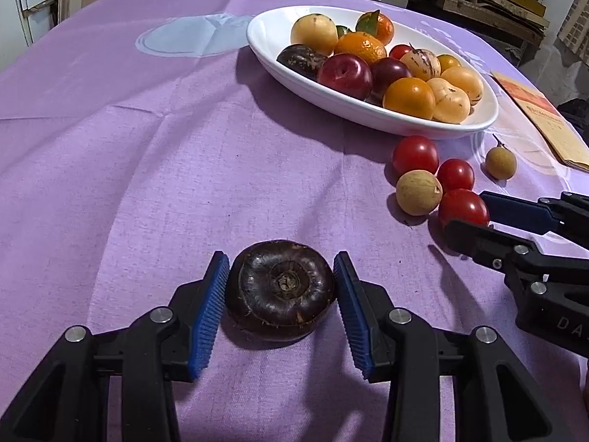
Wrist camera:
Q1. With y measured downward from the top of the image, whose center has the lower y number, the cherry tomato at (414, 153) or the pale yellow round fruit at (314, 30)?
A1. The pale yellow round fruit

Q2. In the camera image, which way should you not move to go from the cherry tomato at (414, 153) toward the dark fruit at (279, 293), left or right?
A2. Right

Q3. Is the cherry tomato at (414, 153) neither left of the centre nor in the exact middle of the photo?
A3. Yes

